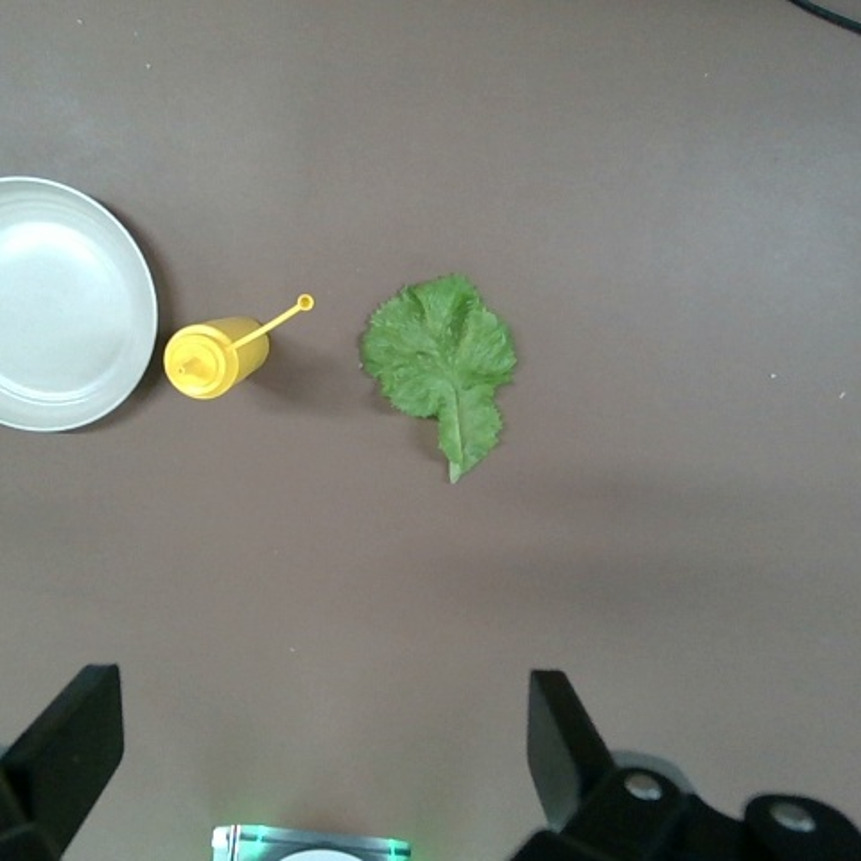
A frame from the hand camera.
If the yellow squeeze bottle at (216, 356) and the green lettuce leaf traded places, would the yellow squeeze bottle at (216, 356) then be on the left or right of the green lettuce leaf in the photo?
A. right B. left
A
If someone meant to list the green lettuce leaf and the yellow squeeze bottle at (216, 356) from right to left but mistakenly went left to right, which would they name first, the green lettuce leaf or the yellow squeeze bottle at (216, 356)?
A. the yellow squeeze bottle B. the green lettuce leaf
A
